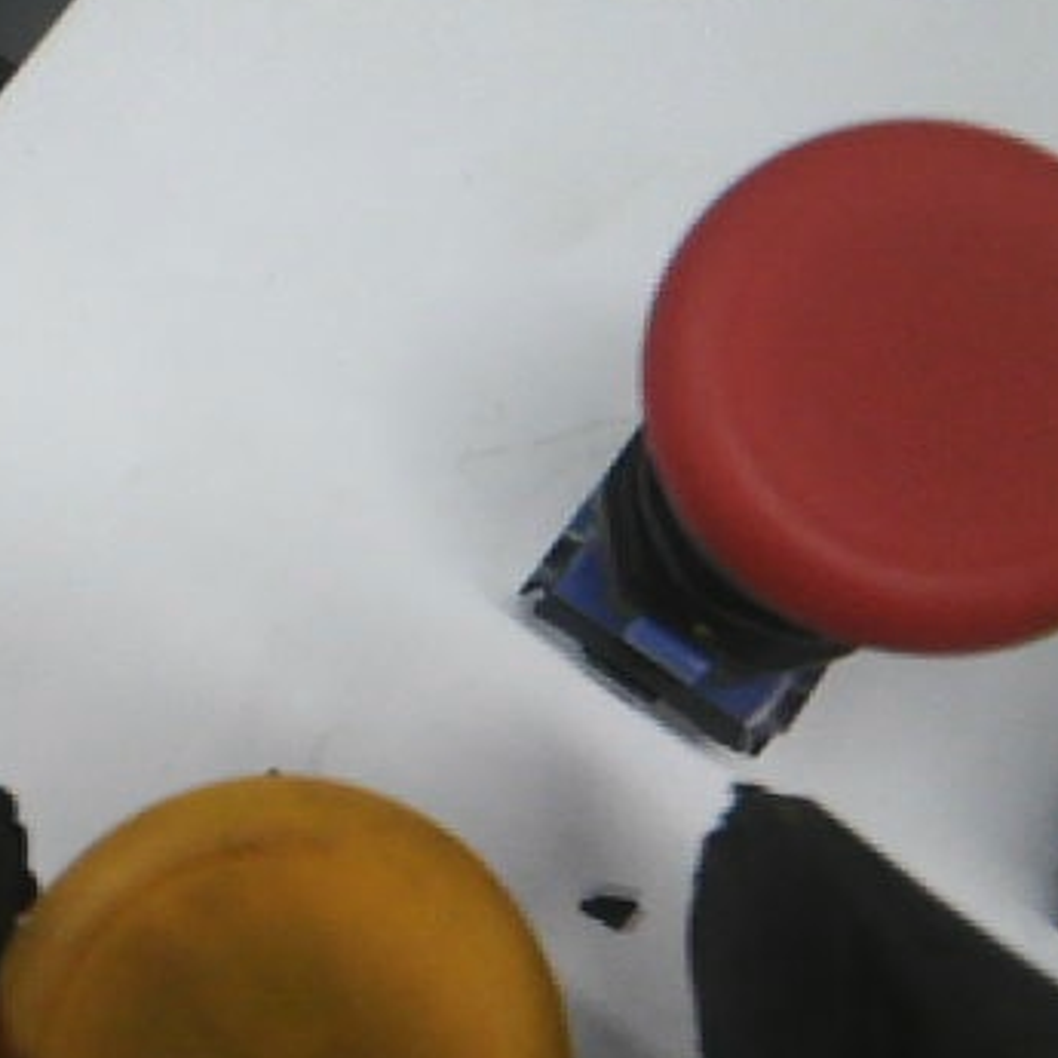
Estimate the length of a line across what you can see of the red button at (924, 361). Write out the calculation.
Actual size ≈ 3.7 cm
Opposite edges: (924, 124), (924, 648)
Size in the image = 648 - 124 = 524 px
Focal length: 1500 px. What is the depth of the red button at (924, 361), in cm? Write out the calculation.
Distance = focal length * actual size / size in the image = 1500 * 3.7 / 524 = 10.6 cm
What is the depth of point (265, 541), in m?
0.177
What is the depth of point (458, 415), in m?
0.181
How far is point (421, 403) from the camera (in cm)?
18.1
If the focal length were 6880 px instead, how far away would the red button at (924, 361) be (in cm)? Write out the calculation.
Distance = focal length * actual size / size in the image = 6880 * 3.7 / 524 = 48.6 cm
